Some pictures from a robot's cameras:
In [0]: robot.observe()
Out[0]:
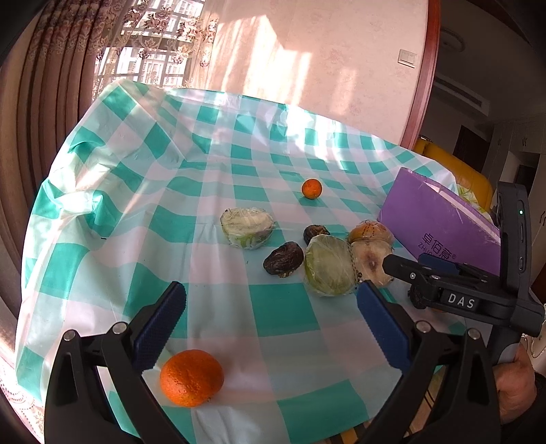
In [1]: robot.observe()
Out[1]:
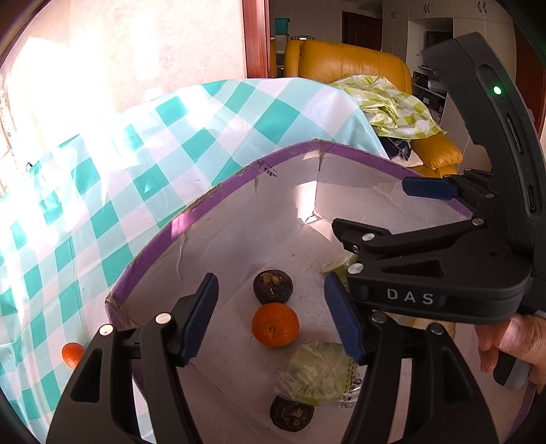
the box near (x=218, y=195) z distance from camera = 0.16 metres
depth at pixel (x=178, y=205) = 0.31 metres
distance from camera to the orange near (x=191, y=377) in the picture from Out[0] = 0.09 metres
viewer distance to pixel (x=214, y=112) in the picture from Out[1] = 0.35 metres
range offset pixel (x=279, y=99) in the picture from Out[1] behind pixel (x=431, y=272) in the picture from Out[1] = 0.20 metres
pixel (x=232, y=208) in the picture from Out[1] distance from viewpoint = 0.17 metres
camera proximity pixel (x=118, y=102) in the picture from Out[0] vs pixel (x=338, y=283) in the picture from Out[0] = pixel (x=338, y=283) in the picture from Out[0]
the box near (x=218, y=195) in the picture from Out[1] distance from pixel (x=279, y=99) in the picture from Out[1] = 0.20 metres
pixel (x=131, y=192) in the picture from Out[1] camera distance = 0.31 metres
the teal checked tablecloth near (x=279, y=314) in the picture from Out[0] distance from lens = 0.17 metres
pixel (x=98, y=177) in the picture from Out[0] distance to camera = 0.22 metres
